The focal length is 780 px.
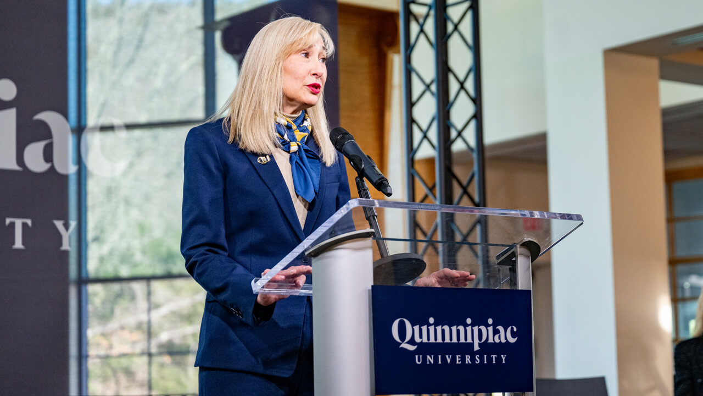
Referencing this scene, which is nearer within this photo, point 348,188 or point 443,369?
point 443,369

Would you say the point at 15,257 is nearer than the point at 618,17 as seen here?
Yes

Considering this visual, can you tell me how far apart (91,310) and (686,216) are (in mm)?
9118

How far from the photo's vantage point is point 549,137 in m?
6.42

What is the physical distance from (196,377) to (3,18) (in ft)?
5.60

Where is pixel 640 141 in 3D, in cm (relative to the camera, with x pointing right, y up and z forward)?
(228, 45, 619)

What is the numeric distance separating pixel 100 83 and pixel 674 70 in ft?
16.6

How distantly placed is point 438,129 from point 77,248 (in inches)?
109

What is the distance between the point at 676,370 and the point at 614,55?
8.21 feet

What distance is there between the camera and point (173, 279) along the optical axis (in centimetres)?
353

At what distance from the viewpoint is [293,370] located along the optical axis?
155 cm

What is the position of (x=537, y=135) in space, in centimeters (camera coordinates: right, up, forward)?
(197, 66, 827)

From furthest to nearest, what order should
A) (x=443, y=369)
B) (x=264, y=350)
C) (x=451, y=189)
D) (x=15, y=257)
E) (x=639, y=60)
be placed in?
(x=639, y=60), (x=451, y=189), (x=15, y=257), (x=264, y=350), (x=443, y=369)

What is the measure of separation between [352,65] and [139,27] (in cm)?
337

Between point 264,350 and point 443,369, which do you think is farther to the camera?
point 264,350

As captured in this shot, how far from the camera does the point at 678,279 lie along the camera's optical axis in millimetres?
10492

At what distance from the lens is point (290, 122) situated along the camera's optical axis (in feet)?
5.82

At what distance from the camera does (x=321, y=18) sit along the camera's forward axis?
3.59 meters

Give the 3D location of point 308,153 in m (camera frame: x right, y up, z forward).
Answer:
(-0.10, 0.10, 1.77)

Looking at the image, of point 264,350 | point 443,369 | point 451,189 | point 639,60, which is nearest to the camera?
point 443,369

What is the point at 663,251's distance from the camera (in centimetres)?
625

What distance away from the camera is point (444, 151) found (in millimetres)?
5230

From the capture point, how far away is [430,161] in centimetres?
974
